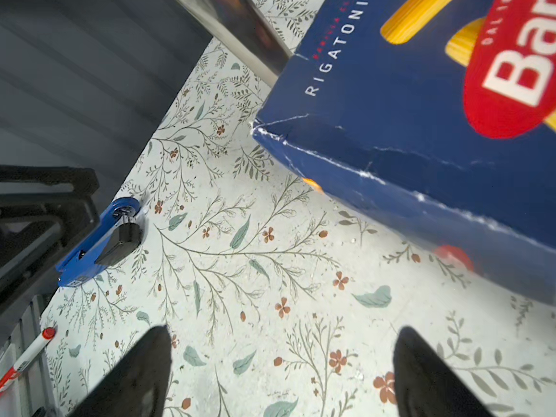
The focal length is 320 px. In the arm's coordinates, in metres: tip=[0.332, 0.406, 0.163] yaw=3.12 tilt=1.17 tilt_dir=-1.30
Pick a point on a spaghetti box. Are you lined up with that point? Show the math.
Spaghetti box: at (514, 96)
Going straight down, the gripper lands at: (415, 373)
Error right in the picture ≈ 0.081 m
Error up in the picture ≈ 0.056 m
Picture right, in the arm's axes = (cos(yaw), sin(yaw)) = (cos(3.12), sin(3.12)) = (-1.000, 0.022)
Picture up, in the arm's axes = (-sin(yaw), cos(yaw)) = (-0.022, -1.000)
Move = error right × picture right + error up × picture up = 0.081 × (-1.000, 0.022) + 0.056 × (-0.022, -1.000) = (-0.082, -0.054) m
New position = tip + move = (0.332, 0.406) + (-0.082, -0.054) = (0.250, 0.352) m
Distance to move = √((-0.082)² + (-0.054)²) = 0.098 m
Lined up (within 0.02 m)? 0.098 ≥ 0.02, so no
